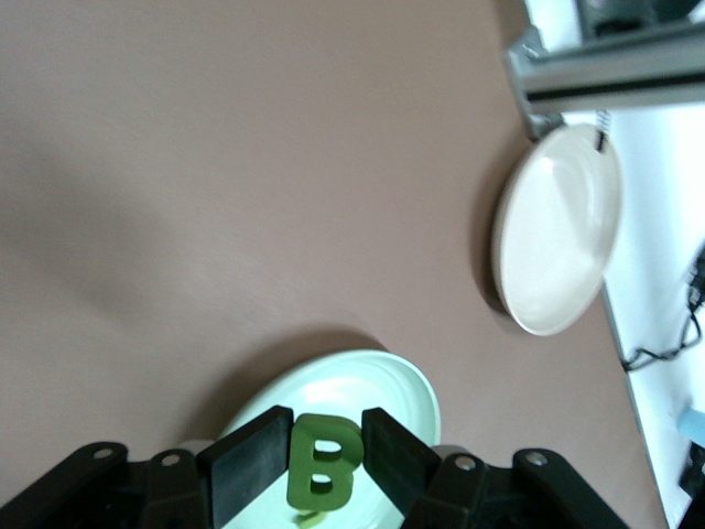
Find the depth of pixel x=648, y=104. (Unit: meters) Approx. 0.28 meters.
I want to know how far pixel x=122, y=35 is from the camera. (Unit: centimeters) Approx. 19 centimeters.
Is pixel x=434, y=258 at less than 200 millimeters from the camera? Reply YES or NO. NO.
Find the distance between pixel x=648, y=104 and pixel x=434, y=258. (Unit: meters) Approx. 0.18 meters.
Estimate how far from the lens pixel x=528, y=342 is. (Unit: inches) Approx. 18 inches.
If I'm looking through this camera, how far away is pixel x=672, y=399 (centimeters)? Approx. 78 centimeters.
